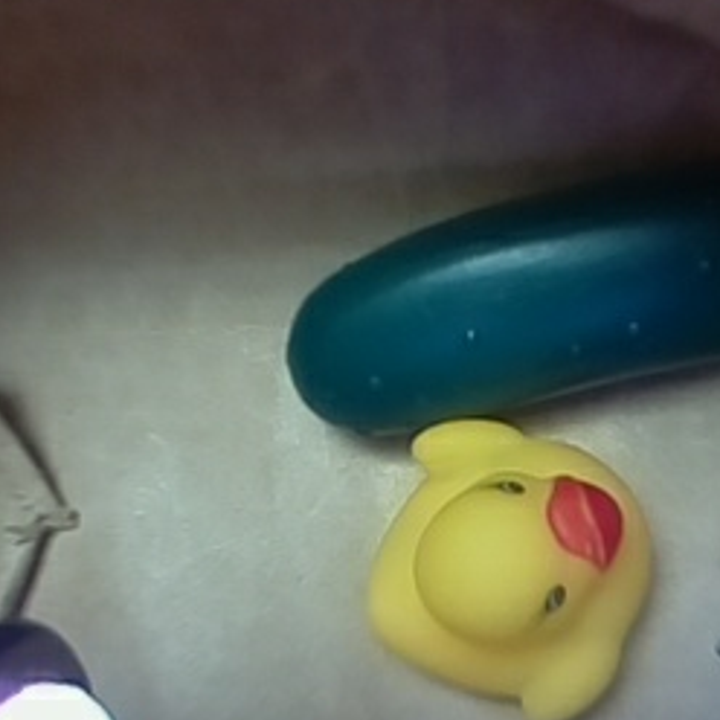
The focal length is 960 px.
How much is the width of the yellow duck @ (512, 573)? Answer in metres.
Approx. 0.032 metres.
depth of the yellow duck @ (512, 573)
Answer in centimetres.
Approx. 10.9 centimetres.
